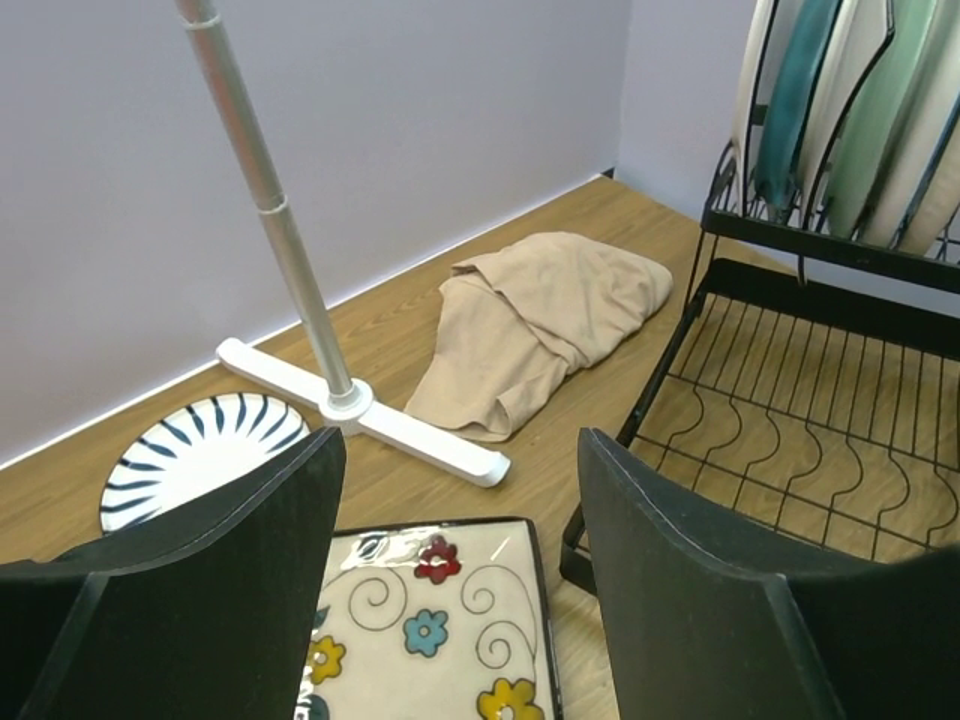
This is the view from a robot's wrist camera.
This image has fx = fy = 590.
I need the approach-axis distance from the fingertips to the square floral plate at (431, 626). Use centimetres. Answer in JSON. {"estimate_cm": 5.7}
Could you tell me how far to the left or right the square floral plate is from the fingers in centimetres? Answer in JSON. Positive means right. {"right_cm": -3.5}
